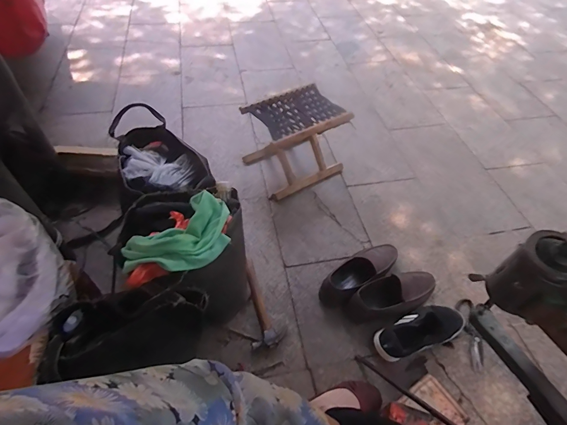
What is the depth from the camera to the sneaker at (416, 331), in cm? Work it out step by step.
Edge pixels: (373, 344), (470, 307)
Physical span across the line of sight ≈ 26.6 cm
Span in pixels = √((470 − 373)² + (344 − 307)²) = 104 px
Focal length ≈ 330 px
Depth = focal length × physical span / span in pixels = 330 × 26.6 / 104 = 84.4 cm
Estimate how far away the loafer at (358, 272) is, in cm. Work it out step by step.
Edge pixels: (320, 300), (394, 246)
Physical span across the line of sight ≈ 26.6 cm
Span in pixels = √((394 − 320)² + (300 − 246)²) = 92 px
Depth = focal length × physical span / span in pixels = 330 × 26.6 / 92 = 95.4 cm
